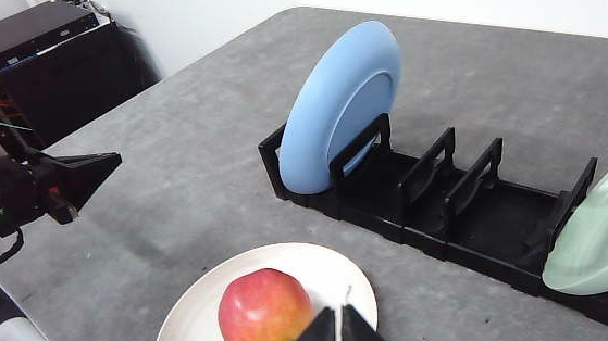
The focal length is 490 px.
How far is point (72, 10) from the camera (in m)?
1.67
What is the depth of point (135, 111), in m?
0.87
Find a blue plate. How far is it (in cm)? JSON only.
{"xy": [350, 87], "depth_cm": 45.4}
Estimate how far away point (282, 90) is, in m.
0.81
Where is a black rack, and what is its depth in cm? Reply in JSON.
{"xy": [481, 222], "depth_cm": 49.4}
